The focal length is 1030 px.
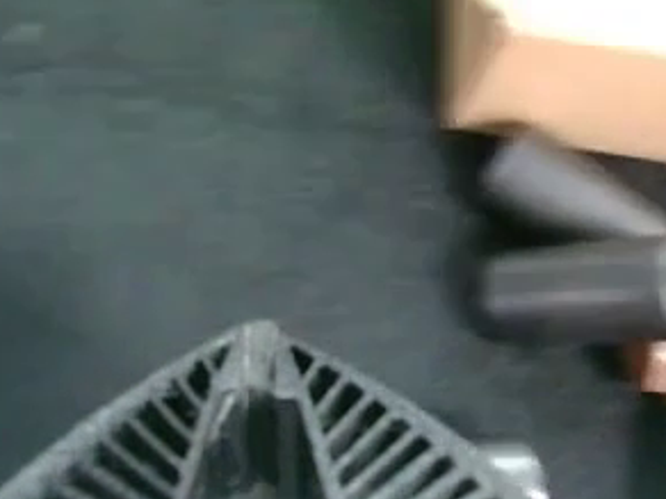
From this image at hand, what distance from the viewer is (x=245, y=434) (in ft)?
0.394

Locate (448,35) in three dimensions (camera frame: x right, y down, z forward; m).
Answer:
(0.023, -0.044, 0.207)

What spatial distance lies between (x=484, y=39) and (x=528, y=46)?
10mm

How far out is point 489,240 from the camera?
0.632 feet

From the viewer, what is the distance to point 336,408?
11.7cm

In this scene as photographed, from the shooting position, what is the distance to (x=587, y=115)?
0.181 metres

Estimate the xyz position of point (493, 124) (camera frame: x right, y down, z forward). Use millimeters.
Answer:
(30, -24, 191)

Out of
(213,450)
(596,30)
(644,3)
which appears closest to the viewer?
(213,450)

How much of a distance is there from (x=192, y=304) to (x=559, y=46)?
78 millimetres

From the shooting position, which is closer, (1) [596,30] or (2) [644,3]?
(1) [596,30]

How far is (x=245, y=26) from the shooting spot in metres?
0.214

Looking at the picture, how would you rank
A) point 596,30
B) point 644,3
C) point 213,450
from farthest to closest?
point 644,3
point 596,30
point 213,450

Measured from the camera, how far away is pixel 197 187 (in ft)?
0.641

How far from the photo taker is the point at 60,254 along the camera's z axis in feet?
0.617

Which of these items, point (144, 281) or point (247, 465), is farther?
point (144, 281)

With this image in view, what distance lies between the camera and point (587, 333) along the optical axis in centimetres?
17.2

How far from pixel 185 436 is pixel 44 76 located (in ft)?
0.381

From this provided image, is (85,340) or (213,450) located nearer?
(213,450)

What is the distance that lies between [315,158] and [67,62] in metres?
0.054

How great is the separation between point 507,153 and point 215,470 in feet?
0.297

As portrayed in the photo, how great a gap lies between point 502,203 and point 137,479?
0.097 meters

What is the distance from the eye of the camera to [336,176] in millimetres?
198

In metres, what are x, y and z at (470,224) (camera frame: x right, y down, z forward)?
(0.026, -0.005, 0.194)
